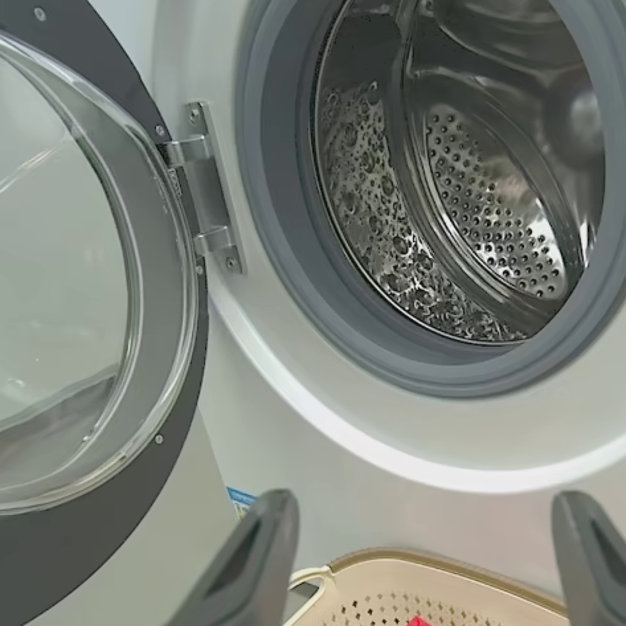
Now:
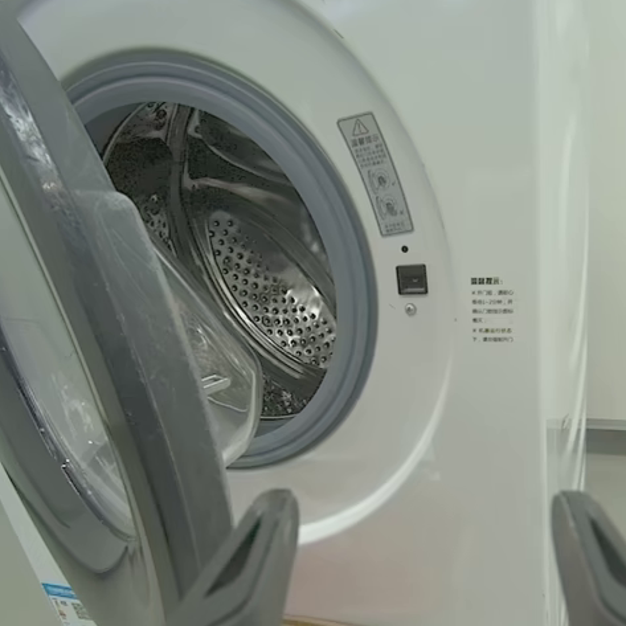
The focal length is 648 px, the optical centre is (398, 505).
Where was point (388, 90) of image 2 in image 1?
out of view
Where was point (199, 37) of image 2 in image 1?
out of view
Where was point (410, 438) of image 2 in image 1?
out of view
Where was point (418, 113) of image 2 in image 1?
out of view
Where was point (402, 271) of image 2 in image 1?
out of view
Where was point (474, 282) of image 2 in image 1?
out of view
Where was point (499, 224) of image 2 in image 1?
out of view
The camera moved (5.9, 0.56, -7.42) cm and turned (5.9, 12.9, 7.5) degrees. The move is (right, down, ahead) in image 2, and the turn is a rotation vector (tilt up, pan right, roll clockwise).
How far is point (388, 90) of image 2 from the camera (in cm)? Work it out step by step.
Match in image 1: out of view, so can't triangulate
Depth by eye ~ 39.7 cm
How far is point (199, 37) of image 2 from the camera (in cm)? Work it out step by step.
Match in image 1: out of view, so can't triangulate
Depth by eye ~ 42.1 cm
